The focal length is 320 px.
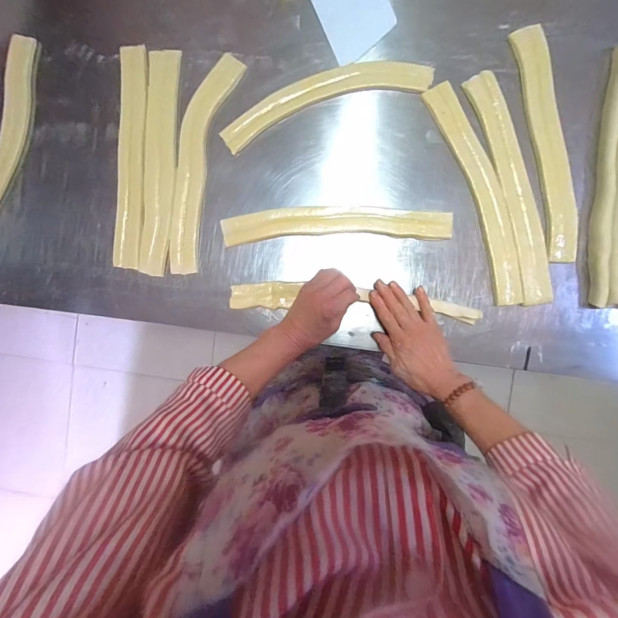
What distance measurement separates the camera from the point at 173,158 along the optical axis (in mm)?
501

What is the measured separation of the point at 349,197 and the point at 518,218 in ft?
0.826

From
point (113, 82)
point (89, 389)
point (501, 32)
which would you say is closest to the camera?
point (501, 32)

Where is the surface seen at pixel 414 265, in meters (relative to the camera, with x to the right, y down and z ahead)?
(0.165, -0.069, 0.493)

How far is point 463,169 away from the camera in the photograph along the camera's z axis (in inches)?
18.42

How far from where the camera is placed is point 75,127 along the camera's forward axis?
20.27 inches

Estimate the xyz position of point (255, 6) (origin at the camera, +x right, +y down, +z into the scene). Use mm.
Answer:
(-82, -465, 475)

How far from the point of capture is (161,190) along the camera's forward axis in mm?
506

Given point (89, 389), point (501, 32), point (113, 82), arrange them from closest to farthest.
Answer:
point (501, 32)
point (113, 82)
point (89, 389)

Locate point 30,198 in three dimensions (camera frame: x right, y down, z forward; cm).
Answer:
(-46.5, -18.5, 52.8)

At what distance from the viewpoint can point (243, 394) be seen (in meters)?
0.364

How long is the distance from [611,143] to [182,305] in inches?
26.66

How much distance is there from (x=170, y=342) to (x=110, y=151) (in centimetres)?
127.2

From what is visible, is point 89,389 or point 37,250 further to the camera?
point 89,389

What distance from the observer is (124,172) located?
1.660ft

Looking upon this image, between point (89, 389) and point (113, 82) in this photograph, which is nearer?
point (113, 82)

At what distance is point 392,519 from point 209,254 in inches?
17.33

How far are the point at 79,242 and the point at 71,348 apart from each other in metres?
1.234

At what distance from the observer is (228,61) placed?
0.483 m

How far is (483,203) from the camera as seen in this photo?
1.534ft

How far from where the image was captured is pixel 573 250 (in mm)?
459

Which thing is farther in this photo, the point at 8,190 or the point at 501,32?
the point at 8,190

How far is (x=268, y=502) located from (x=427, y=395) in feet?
0.960
